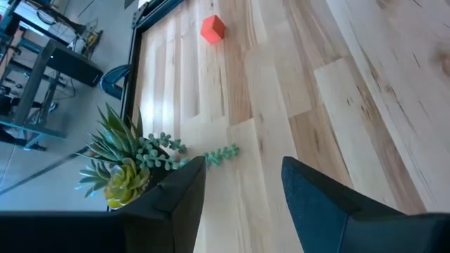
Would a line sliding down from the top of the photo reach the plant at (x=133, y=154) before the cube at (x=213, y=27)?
no
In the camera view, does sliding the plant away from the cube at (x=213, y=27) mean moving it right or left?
left
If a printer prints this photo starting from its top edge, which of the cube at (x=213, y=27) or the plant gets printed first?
the cube
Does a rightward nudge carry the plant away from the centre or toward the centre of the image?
toward the centre
